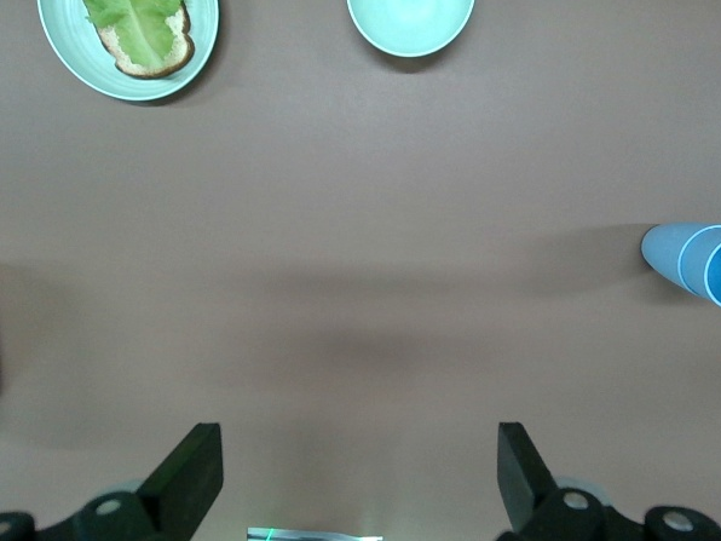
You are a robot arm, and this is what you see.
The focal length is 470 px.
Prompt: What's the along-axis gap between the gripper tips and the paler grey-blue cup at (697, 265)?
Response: Roughly 11.8in.

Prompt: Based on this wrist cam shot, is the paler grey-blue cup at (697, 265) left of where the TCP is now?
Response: No.

